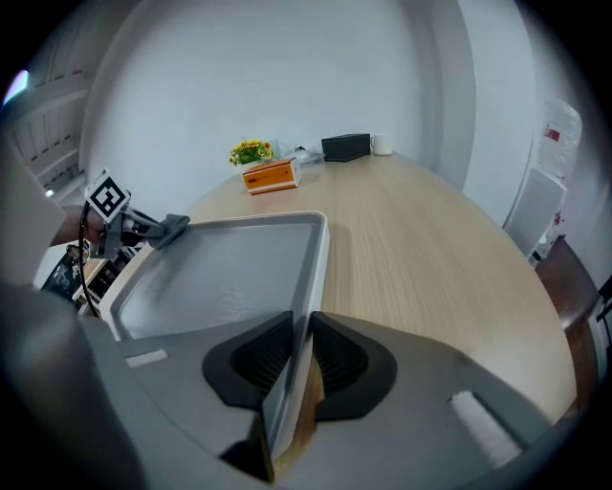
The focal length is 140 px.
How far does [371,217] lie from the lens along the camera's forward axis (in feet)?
0.730

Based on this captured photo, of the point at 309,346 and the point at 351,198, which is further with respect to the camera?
the point at 351,198

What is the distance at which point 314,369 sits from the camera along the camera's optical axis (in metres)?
0.098

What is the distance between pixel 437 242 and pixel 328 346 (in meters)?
0.190

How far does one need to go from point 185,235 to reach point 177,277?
0.152m

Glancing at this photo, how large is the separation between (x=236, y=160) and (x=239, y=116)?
0.364m

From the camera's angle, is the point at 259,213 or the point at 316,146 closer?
the point at 259,213

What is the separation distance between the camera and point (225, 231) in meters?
0.241

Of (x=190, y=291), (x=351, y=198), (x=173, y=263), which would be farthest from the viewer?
(x=351, y=198)

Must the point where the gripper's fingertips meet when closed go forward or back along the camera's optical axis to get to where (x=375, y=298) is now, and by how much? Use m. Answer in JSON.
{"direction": "forward", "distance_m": 0.020}

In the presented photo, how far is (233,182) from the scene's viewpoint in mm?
691

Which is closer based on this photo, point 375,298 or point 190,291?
point 375,298

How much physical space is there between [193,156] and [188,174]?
158 millimetres

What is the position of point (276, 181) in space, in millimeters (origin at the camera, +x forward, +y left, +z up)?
(388, 84, 176)

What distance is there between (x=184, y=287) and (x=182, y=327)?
5.4 centimetres

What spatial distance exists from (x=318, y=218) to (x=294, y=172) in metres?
0.247

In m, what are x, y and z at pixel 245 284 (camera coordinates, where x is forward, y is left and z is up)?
(0.147, 0.066, -0.045)

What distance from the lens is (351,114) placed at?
0.573m

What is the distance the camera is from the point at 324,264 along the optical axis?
15.3 centimetres

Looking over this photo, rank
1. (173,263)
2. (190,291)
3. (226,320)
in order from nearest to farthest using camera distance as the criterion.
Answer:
1. (226,320)
2. (190,291)
3. (173,263)

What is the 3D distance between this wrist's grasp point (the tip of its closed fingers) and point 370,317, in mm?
66

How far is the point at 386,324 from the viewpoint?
0.105 m

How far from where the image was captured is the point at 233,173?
84.7 cm

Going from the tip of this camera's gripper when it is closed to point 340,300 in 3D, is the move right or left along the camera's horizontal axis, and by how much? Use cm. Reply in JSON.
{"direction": "right", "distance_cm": 4.1}

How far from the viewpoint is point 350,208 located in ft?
0.845

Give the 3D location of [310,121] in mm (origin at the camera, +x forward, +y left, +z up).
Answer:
(622, -21, 638)

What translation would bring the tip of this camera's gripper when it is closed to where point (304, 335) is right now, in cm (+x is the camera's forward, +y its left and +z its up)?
(-0.7, -0.6, -1.8)
